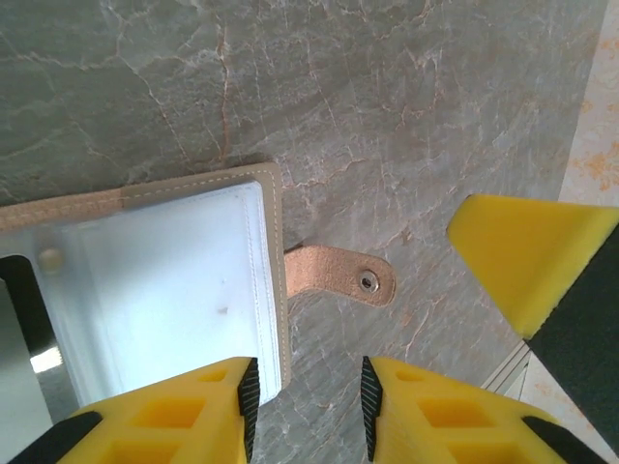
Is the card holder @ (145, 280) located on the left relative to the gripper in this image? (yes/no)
yes

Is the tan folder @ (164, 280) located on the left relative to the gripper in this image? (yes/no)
yes

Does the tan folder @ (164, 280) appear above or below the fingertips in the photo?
above

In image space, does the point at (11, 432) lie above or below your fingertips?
below

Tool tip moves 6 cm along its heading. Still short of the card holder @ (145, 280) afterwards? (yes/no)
no

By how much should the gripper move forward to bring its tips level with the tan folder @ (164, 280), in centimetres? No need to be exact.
roughly 3 cm

